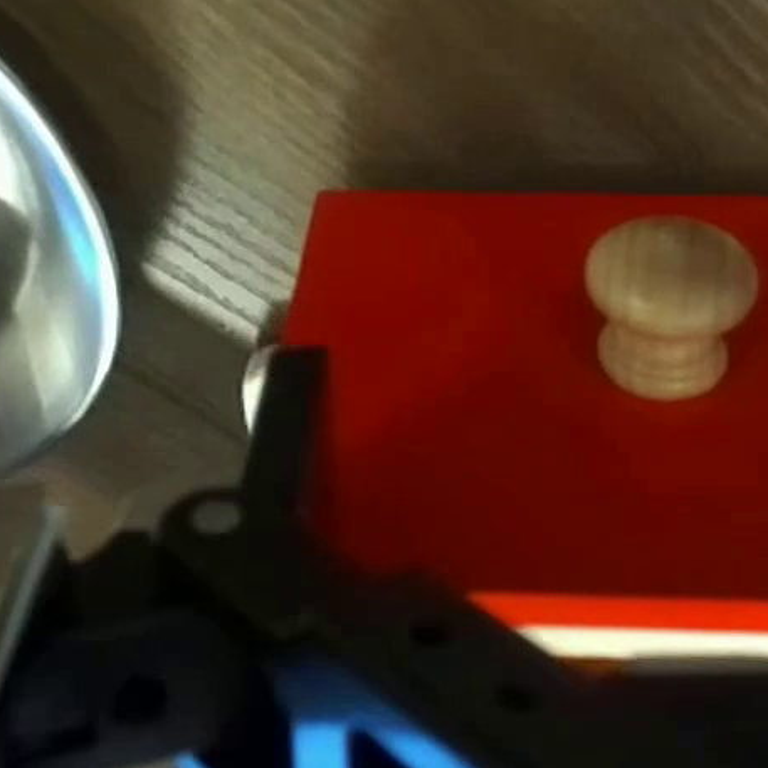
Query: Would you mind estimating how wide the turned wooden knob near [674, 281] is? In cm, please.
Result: 2.1 centimetres.
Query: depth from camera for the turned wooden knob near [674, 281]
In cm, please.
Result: 17.3 centimetres.
